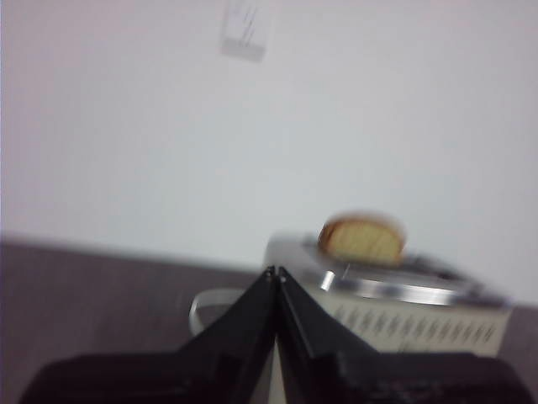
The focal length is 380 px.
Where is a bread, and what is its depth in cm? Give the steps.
Location: (366, 237)
Opposite edges: (321, 233), (403, 242)
Span in the image = sqrt((403 - 321)^2 + (242 - 233)^2) = 82 px
Physical span ≈ 9.9 cm
Depth = focal length * physical span / span in the image = 380 * 9.9 / 82 = 45.9 cm
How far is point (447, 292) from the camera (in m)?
0.36
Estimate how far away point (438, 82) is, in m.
0.86
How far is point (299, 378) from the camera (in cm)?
8.3
